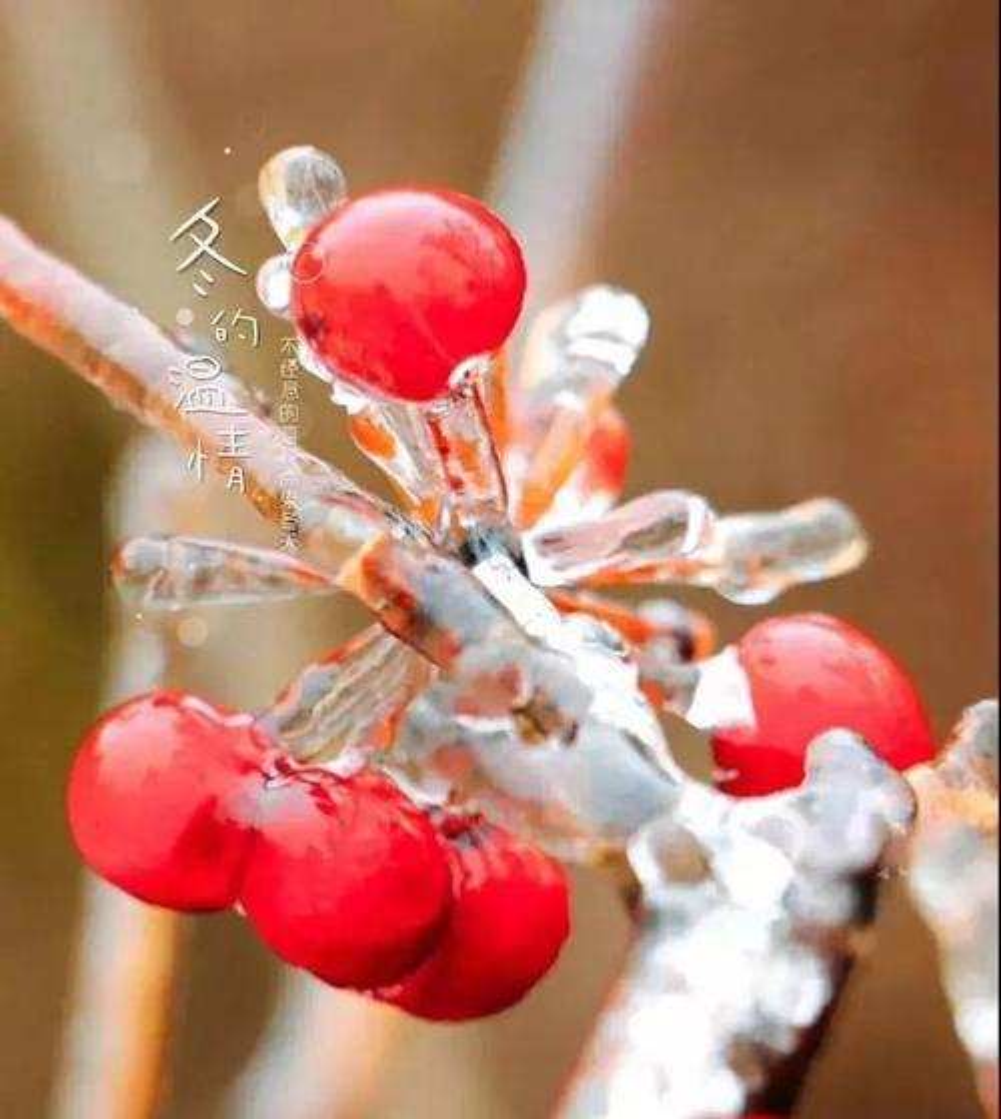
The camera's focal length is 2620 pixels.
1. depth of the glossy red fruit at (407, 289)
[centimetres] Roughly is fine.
8
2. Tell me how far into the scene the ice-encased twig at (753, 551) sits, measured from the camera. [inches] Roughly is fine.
4
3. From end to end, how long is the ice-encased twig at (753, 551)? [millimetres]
12
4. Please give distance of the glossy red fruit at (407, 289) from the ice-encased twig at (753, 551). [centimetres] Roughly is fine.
2
